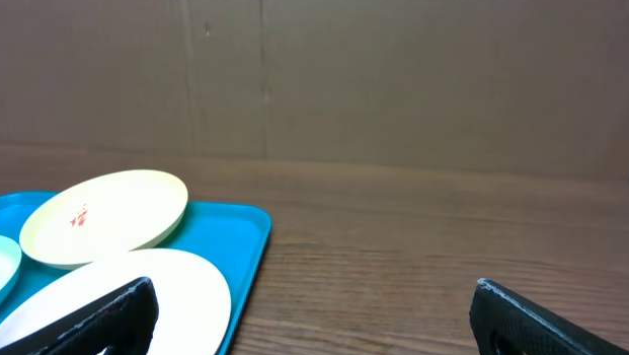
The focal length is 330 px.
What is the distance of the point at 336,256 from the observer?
1.276 ft

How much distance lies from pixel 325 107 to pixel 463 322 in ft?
1.336

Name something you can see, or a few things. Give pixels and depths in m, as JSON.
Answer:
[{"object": "yellow-green plate", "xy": [106, 217], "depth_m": 0.435}, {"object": "white plate", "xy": [191, 298], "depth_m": 0.312}, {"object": "tray", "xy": [239, 232], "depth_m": 0.421}, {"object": "brown cardboard wall", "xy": [397, 76], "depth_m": 0.557}]

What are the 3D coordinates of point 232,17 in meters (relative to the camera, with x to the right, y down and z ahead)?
(-0.139, -0.270, 0.550)

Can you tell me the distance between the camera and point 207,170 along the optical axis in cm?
59.4

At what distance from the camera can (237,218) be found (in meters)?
0.444

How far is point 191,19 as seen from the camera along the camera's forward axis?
560mm

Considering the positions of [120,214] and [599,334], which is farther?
[120,214]

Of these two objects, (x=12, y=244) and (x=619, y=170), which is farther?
(x=619, y=170)

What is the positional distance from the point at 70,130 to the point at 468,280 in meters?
0.785

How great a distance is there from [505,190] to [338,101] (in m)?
0.316

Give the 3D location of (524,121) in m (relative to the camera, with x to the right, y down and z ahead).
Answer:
(0.359, -0.096, 0.560)

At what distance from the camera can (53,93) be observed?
65.3cm

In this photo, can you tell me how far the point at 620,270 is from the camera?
37.0cm

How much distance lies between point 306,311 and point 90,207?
337mm

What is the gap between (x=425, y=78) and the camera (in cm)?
55.2

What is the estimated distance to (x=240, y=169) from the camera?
1.968ft

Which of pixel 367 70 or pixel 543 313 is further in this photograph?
pixel 367 70
